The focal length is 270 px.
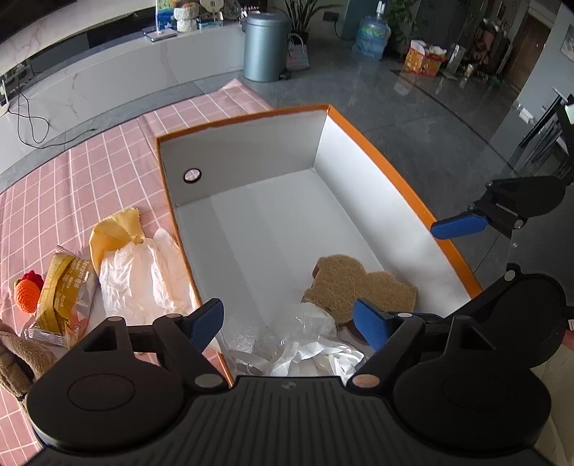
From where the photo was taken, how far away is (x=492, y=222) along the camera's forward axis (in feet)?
0.492

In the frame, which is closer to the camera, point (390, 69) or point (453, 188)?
point (453, 188)

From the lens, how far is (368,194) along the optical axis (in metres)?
0.302

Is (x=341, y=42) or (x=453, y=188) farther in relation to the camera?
(x=341, y=42)

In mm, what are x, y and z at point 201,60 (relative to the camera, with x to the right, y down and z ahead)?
(-478, -984, 1180)

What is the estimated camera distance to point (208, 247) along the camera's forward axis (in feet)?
0.960

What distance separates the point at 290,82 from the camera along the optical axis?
1.352 meters

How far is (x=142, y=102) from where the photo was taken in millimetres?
1122

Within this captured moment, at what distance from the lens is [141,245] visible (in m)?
0.247

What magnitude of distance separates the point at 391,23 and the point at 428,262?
254.4cm

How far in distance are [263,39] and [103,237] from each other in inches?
53.07

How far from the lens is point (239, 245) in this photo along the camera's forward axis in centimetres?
30.0

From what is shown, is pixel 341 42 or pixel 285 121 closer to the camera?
pixel 285 121

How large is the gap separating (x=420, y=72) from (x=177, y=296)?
2.651m

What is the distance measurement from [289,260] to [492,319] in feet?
0.736

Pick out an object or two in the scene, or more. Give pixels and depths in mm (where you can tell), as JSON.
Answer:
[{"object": "brown plush", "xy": [18, 362]}, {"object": "water bottle", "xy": [371, 36]}, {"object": "orange knitted toy", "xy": [27, 294]}, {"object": "white counter", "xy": [108, 79], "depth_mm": 924}, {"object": "yellow cloth", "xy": [115, 229], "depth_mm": 217}, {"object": "orange-rimmed white box", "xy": [374, 153], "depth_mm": 265}]

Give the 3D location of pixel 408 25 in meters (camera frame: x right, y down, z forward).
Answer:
(1.054, -1.882, 1.610)

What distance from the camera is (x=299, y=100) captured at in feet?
4.079
